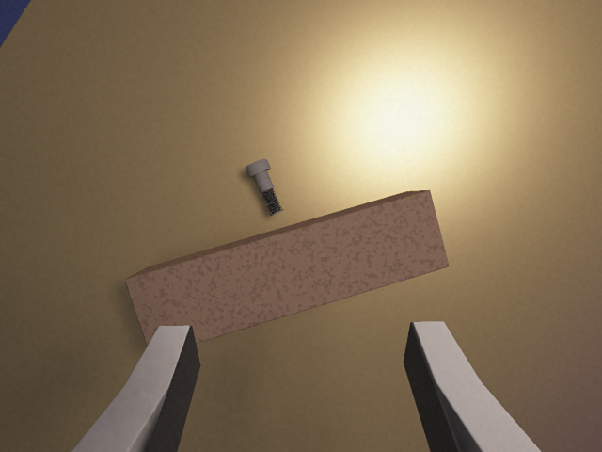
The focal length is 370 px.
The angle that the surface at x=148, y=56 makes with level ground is 0°.
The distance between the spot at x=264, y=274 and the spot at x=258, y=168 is 7 centimeters.
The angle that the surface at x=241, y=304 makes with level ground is 0°.
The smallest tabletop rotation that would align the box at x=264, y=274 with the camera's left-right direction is 16°.
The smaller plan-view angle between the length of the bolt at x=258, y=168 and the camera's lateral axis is 67°.
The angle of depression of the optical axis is 84°.
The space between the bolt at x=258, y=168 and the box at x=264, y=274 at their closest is 1 centimeter.
